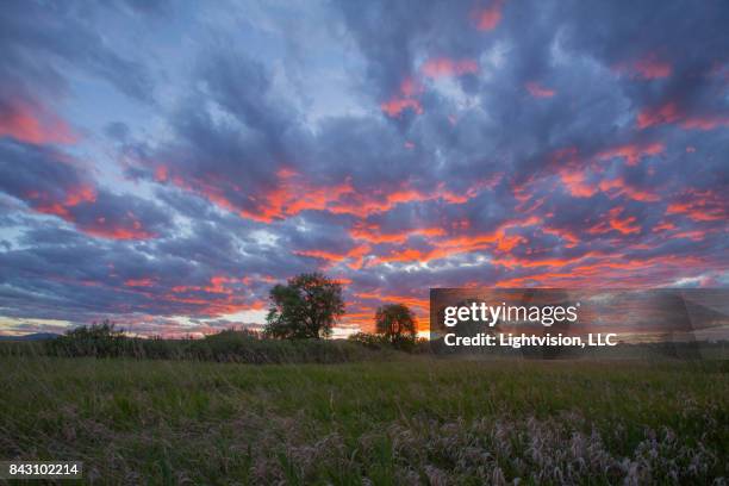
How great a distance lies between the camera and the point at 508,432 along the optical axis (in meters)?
4.23

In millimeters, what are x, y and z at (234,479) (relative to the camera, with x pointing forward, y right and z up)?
(3617, -1250, -2266)

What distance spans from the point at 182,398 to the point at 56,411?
78.4 inches

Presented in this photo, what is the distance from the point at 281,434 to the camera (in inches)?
182

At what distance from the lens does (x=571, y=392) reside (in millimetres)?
7555

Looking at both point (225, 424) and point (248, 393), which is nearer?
point (225, 424)

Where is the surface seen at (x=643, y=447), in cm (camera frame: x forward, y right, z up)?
(376, 279, -204)

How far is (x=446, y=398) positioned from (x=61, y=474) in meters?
5.25

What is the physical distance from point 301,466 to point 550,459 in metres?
2.29

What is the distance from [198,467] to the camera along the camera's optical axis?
4016 mm

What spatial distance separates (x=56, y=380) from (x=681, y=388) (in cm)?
1451

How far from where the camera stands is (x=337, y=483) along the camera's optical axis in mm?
3385

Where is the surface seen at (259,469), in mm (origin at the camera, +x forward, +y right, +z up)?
(3539, -989, -2128)

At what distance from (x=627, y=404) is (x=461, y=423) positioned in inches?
112

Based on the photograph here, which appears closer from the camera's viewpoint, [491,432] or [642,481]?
[642,481]

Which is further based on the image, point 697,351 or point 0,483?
point 697,351

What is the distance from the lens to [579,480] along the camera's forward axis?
10.7 ft

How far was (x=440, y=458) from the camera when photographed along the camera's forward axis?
392 cm

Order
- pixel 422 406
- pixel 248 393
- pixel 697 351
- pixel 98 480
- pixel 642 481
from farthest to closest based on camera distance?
pixel 697 351 > pixel 248 393 > pixel 422 406 > pixel 98 480 > pixel 642 481

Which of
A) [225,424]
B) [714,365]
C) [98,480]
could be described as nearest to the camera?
[98,480]

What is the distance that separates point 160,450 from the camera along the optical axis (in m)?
4.48

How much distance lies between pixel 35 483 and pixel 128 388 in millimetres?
5091

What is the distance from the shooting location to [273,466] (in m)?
3.72
